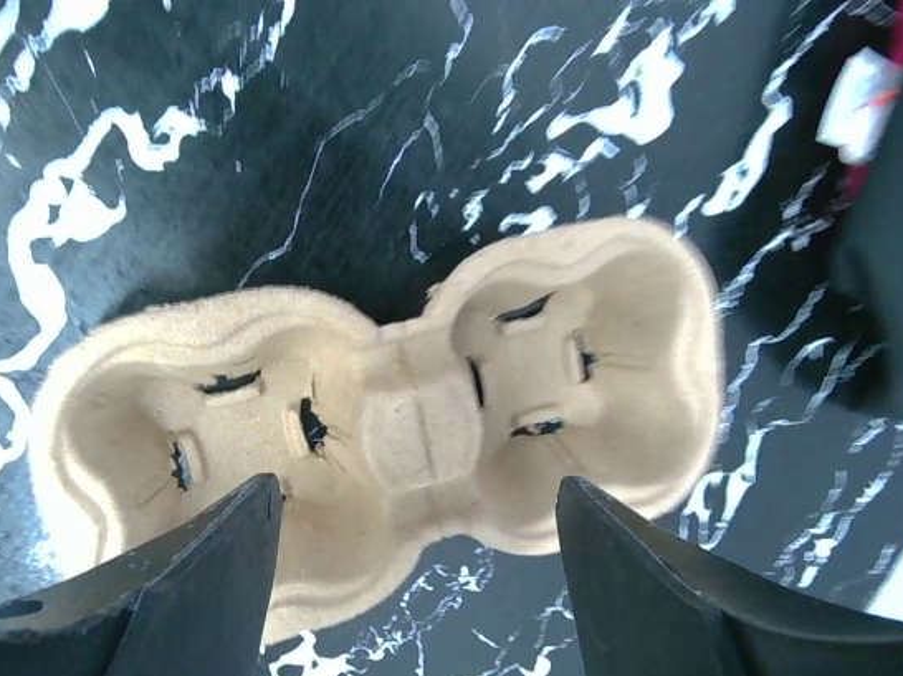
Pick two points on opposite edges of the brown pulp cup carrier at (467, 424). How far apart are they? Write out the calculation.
Real size ≈ 21.3 cm
Edges: (40, 509), (721, 374)
Size in the image = √((721 - 40)² + (509 - 374)²) = 694 px
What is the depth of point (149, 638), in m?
0.078
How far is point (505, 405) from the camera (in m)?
0.248
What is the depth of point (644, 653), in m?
0.090
